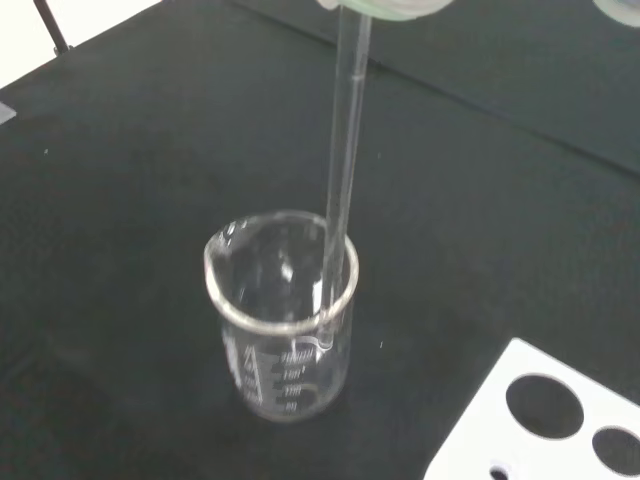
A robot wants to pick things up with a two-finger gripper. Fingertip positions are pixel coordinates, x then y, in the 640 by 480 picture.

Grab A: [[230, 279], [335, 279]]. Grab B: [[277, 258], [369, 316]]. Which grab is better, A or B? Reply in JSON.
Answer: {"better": "B", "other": "too_narrow"}

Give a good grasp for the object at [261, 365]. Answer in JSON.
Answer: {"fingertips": [[197, 282], [367, 276]]}

